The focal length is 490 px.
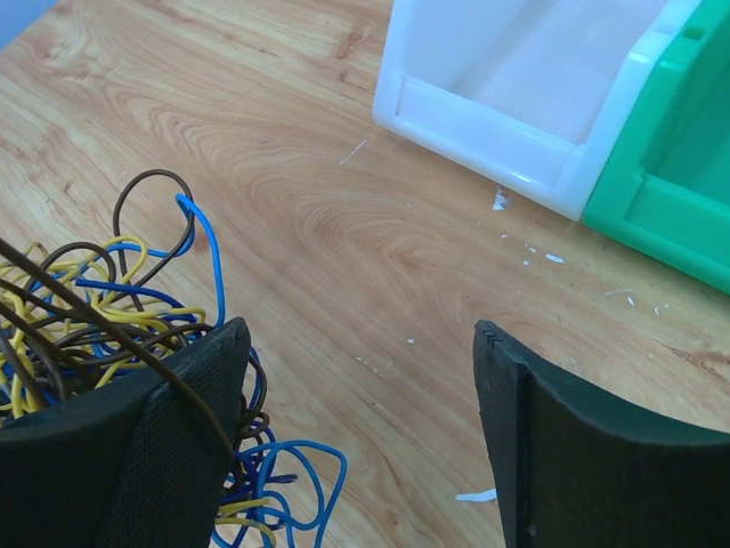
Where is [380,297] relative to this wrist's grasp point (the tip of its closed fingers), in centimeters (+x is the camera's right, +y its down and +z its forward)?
(0.9, -0.7, 9.8)

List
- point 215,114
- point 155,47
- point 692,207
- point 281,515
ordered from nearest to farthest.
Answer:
1. point 692,207
2. point 281,515
3. point 215,114
4. point 155,47

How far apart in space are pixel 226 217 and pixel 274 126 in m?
0.071

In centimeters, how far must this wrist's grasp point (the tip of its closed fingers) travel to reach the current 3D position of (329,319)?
10.2

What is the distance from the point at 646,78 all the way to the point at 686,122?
7.6cm

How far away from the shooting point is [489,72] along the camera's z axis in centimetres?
28.8

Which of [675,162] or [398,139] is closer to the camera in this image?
[675,162]

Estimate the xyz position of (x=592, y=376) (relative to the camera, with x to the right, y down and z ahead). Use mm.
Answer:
(97, 43, 204)

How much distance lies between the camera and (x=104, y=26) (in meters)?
0.431

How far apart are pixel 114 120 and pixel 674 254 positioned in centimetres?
37.3

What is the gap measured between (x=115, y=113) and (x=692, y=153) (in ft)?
1.245

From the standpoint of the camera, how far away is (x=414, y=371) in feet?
0.742

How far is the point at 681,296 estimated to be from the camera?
0.208 metres

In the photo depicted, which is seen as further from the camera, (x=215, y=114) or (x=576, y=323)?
(x=215, y=114)

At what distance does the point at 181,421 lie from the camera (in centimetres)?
10.1

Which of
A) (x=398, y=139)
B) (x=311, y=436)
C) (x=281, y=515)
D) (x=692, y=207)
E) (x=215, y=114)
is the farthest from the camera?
(x=215, y=114)

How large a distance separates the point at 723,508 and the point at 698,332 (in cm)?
18.5

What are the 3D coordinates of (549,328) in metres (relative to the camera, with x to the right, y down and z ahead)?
(0.083, 0.024, 0.217)

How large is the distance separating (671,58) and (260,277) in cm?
21.1

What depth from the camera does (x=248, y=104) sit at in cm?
33.7

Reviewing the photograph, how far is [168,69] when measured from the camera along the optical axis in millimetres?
379

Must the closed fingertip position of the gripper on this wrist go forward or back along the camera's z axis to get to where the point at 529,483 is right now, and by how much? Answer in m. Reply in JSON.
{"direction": "back", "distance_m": 0.053}

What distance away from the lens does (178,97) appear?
0.361m

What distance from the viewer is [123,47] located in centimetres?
40.9

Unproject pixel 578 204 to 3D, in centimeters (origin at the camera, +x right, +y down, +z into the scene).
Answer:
(9.0, -2.9, 20.3)

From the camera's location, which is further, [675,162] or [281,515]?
[675,162]

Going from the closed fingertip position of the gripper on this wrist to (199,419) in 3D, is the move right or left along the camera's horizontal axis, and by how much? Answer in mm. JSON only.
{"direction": "left", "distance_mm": 36}
